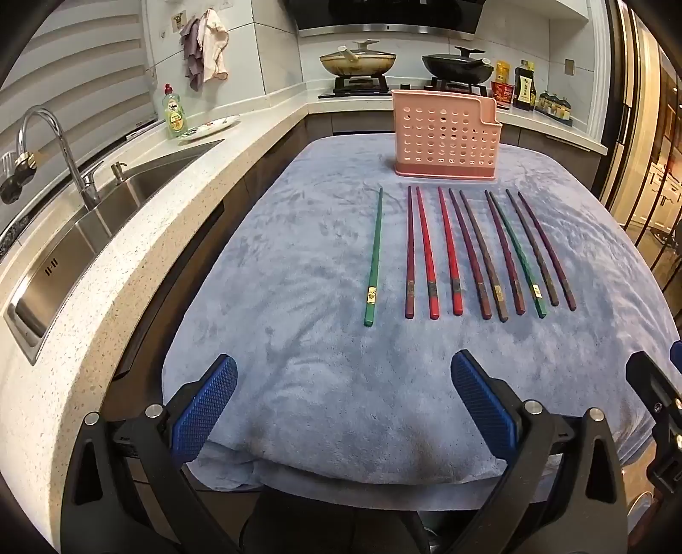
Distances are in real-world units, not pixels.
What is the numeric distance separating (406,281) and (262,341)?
146 millimetres

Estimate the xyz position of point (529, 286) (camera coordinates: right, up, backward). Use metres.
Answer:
(0.196, -0.011, -0.223)

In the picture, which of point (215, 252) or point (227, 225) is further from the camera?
point (227, 225)

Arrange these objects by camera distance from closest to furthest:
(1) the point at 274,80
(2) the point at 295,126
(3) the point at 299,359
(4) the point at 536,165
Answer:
(3) the point at 299,359 → (4) the point at 536,165 → (2) the point at 295,126 → (1) the point at 274,80

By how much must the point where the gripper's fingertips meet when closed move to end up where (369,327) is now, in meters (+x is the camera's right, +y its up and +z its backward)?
(0.024, -0.009, -0.089)

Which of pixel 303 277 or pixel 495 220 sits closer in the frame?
pixel 303 277

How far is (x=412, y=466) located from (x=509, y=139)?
105.6 cm

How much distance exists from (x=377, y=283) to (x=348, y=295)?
0.105ft

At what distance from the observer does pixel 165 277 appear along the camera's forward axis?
249 millimetres

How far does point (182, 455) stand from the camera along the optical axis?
5.5 centimetres

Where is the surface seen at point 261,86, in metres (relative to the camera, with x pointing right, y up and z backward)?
(-0.282, 0.664, -0.709)

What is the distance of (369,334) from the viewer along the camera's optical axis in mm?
215

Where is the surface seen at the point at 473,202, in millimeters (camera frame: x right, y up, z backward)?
(192, 108, -339)

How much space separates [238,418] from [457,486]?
6.81 inches

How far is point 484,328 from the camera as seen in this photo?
0.665 feet

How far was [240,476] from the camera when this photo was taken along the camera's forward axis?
0.158 m

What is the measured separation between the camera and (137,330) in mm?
200

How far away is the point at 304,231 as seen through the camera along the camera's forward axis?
12.77 inches

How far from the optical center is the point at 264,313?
241 millimetres

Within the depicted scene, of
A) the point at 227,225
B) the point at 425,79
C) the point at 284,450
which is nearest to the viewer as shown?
the point at 284,450

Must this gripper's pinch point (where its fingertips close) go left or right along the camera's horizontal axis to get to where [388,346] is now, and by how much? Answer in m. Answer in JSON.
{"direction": "right", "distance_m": 0.038}

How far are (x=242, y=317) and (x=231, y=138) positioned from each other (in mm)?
457

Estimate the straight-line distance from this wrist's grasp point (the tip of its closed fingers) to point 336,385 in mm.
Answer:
73

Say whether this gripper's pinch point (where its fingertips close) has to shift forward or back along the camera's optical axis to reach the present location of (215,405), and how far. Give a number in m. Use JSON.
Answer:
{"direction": "back", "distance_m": 0.044}

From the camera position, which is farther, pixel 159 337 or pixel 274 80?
pixel 274 80

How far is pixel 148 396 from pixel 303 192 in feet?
1.174

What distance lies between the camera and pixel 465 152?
0.362 m
